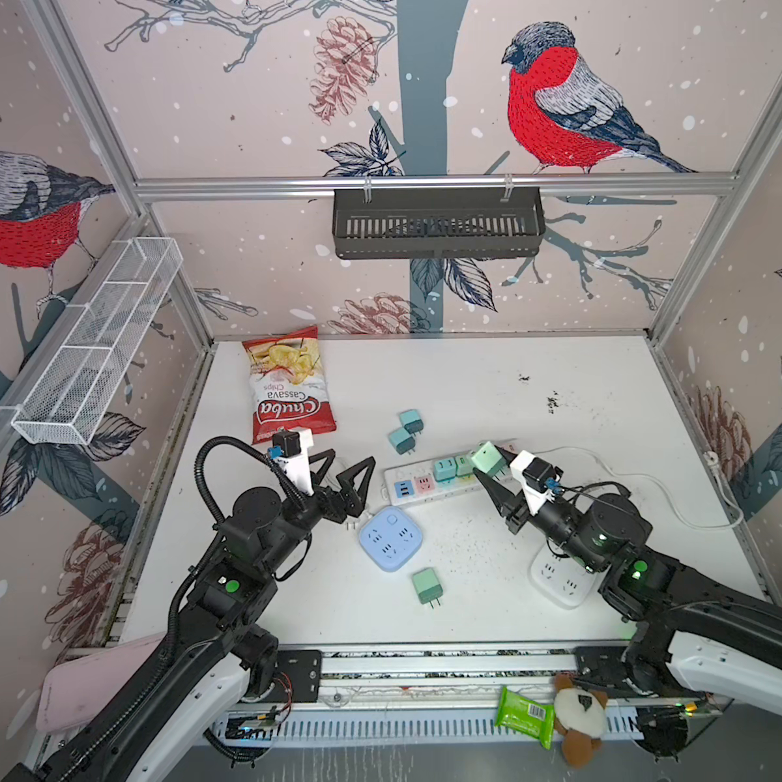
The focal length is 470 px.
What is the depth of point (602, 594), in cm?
59.9
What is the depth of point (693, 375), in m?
1.123
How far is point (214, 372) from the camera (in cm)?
117.6
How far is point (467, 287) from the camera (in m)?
1.175
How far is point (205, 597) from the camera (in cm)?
55.8
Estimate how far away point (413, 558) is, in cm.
87.1
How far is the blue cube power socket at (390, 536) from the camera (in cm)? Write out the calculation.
Edge pixels: (370, 556), (411, 515)
Actual span ≈ 10.3 cm
Apparent span = √((411 − 370)² + (556 − 515)²) = 58 px
Distance from the camera = focal length × actual span / apparent span = 470 × 10.3 / 58 = 83.5 cm
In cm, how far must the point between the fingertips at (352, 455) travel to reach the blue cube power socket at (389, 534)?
21.9
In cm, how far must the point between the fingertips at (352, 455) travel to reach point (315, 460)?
5.9
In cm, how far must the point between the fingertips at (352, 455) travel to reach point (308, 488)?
10.6
